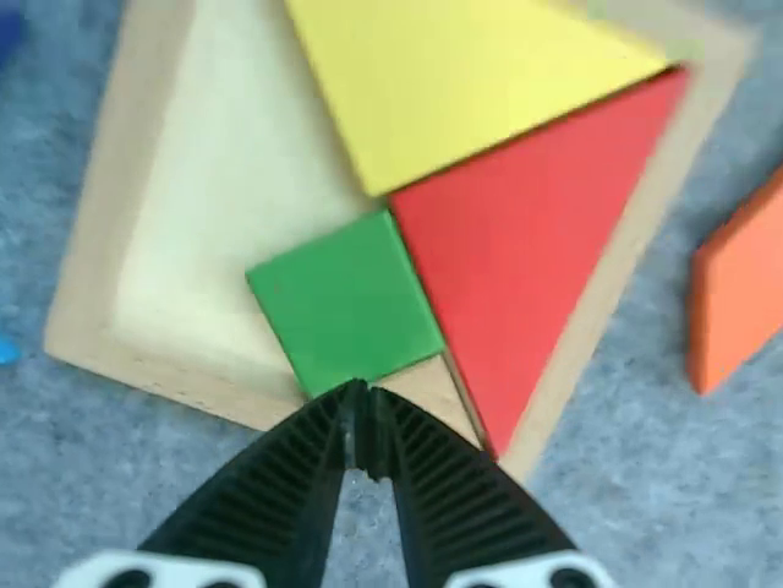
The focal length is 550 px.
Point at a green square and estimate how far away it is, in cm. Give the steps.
Location: (350, 301)
Endpoints: (278, 337), (417, 277)
Apparent size = √((417 − 278)² + (337 − 277)²) = 151 px
Real size ≈ 3.5 cm
Distance = focal length × real size ÷ apparent size = 550 × 3.5 ÷ 151 = 12.7 cm
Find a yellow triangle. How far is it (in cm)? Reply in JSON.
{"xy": [465, 86], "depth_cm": 11.6}
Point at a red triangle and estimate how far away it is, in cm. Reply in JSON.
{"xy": [527, 257], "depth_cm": 12.5}
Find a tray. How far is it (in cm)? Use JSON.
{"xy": [98, 245], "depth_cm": 12.6}
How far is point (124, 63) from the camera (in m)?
0.117
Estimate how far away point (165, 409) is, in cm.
14.1
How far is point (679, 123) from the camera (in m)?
0.119
